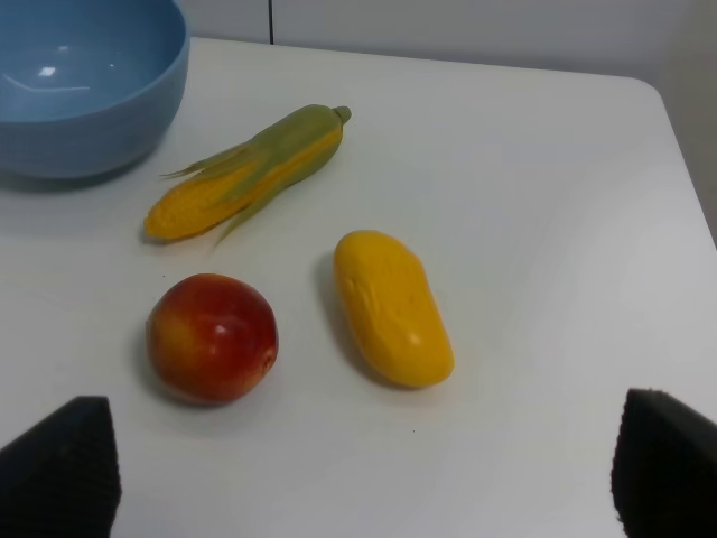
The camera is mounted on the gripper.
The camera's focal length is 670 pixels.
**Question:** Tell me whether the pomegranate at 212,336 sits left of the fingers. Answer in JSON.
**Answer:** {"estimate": true}

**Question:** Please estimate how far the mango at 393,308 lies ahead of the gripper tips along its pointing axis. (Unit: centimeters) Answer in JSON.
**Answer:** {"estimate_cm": 28}

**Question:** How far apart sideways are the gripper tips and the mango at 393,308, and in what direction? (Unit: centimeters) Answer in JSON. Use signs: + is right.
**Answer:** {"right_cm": 2}

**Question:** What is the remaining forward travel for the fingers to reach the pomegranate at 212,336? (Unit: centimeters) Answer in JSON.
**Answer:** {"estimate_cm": 24}

